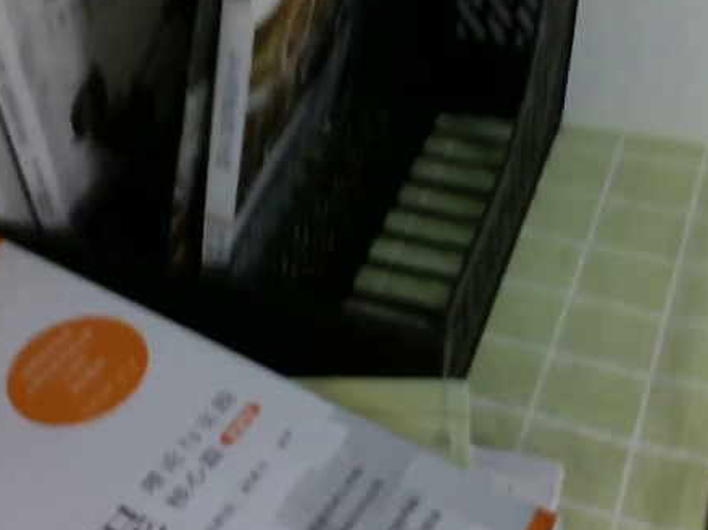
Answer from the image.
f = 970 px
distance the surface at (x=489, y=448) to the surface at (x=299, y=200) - 14.7cm.
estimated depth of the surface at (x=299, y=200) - 46.6cm.
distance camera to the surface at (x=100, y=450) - 33.0cm.
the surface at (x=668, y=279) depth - 50.7cm.
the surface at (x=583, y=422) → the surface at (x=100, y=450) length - 22.5cm.
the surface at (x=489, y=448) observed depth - 44.3cm.
